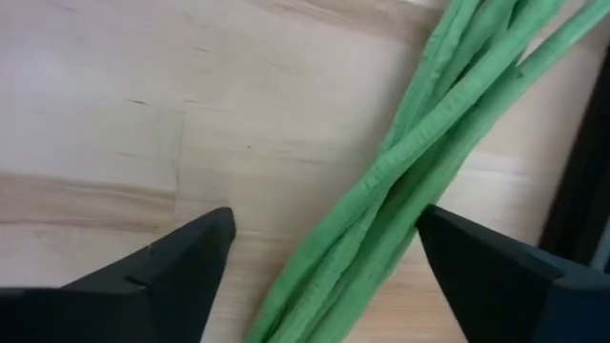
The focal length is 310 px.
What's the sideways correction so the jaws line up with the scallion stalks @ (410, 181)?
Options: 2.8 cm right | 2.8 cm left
2.8 cm right
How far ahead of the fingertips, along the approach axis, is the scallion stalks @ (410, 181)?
0.7 cm
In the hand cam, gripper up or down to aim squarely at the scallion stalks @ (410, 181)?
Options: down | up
up
